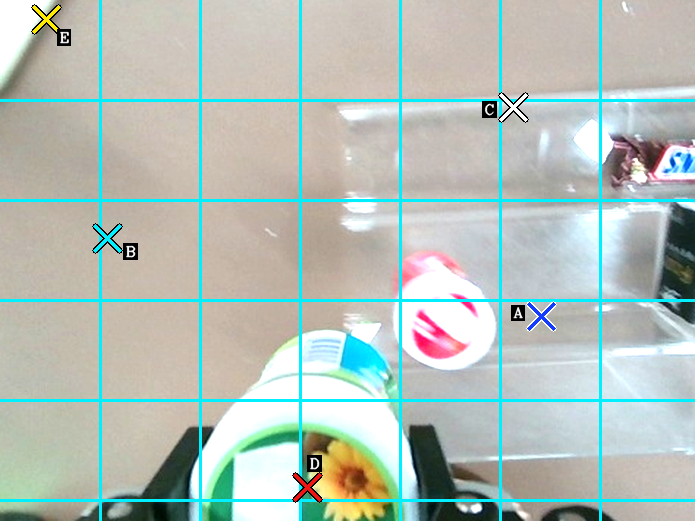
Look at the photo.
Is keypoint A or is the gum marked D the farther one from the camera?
The farther one is keypoint A.

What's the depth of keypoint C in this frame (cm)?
Approximately 47.0 centimeters.

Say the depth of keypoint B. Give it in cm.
Estimated at 50.6 centimeters.

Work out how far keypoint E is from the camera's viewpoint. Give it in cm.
The depth is 46.2 centimeters.

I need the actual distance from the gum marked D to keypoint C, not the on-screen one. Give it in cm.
I get 41.6 centimeters.

